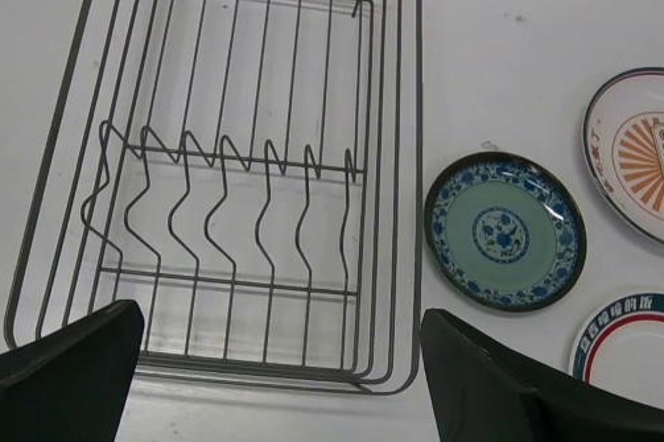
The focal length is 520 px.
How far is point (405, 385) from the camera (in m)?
0.42
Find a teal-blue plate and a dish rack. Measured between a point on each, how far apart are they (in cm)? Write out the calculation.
Teal-blue plate: pixel (503, 224), depth ~ 47.3 cm
Dish rack: pixel (230, 185), depth ~ 46.2 cm
Offset across the image ~ 25.0 cm
Depth offset = 47.3 - 46.2 = 1.1 cm
Total distance = sqrt(offset across the image**2 + depth offset**2) = sqrt(25.0**2 + 1.1**2) = 25.0 cm
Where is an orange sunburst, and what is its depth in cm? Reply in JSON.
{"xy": [638, 169], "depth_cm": 50.3}
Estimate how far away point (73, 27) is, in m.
0.49
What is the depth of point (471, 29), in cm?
54.1
